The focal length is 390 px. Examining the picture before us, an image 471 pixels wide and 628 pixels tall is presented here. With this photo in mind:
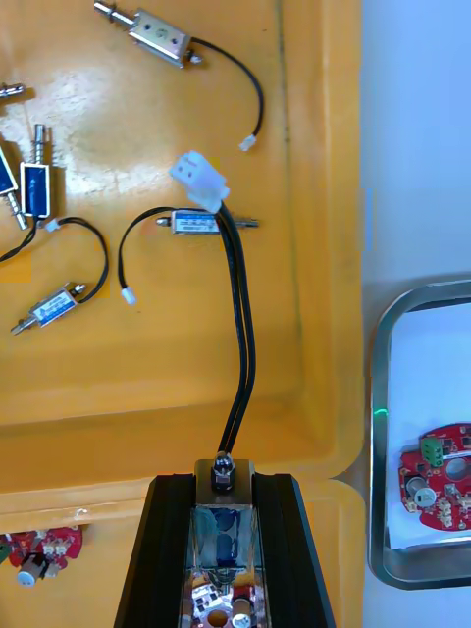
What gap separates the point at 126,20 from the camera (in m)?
0.203

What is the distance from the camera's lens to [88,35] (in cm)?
21.2

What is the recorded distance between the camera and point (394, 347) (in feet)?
0.895

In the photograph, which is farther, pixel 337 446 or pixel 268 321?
pixel 268 321

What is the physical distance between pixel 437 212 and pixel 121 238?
0.205m

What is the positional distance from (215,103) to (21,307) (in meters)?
0.180

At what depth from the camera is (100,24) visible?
21.1cm

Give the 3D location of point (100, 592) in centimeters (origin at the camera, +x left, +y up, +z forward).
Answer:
(11.0, -25.2, 33.4)

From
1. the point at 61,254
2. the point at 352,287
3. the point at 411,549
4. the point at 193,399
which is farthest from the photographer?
the point at 411,549

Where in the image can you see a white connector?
[199, 182]

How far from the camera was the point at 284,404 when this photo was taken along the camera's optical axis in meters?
0.273

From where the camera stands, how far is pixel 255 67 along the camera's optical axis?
0.720ft

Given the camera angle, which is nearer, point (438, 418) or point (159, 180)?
point (159, 180)

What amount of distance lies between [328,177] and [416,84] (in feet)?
0.359

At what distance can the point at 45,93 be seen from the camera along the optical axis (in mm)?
220

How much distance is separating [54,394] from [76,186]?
0.147m

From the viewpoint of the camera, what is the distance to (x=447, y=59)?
22.3cm

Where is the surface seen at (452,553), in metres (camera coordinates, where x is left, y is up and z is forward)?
(-0.189, -0.208, 0.318)
